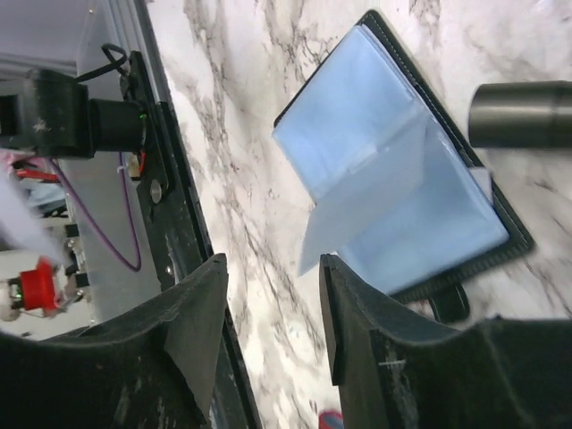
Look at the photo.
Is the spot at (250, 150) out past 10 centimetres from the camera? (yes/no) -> Yes
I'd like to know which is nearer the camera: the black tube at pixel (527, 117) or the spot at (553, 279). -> The black tube at pixel (527, 117)
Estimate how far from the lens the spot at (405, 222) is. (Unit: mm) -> Approximately 202 millimetres
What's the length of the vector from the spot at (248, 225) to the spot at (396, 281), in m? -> Approximately 0.153 metres
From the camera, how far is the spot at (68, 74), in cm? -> Approximately 66.1 centimetres
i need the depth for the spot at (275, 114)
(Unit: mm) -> Approximately 276 millimetres
